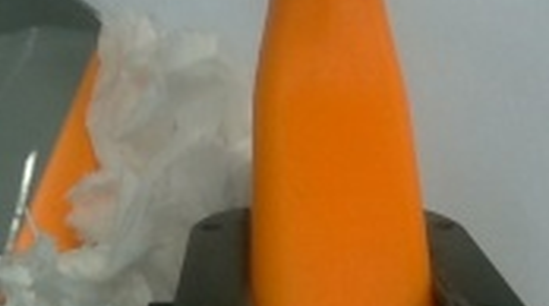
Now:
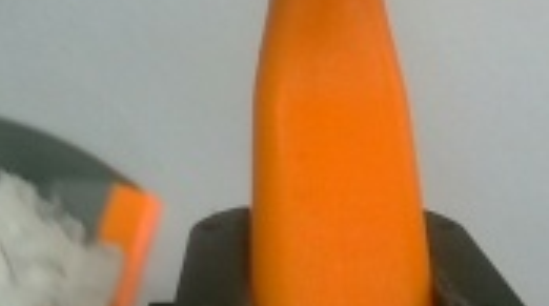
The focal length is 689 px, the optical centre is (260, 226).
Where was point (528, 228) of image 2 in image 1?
out of view
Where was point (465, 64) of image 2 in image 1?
out of view
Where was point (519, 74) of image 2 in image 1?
out of view
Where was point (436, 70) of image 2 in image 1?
out of view
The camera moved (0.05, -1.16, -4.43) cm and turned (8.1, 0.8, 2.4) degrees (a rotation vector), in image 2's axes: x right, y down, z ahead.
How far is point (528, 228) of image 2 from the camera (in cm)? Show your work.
Match in image 1: out of view, so can't triangulate
Depth ≈ 24.4 cm
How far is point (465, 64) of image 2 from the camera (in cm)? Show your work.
Match in image 1: out of view, so can't triangulate
Depth ≈ 29.3 cm
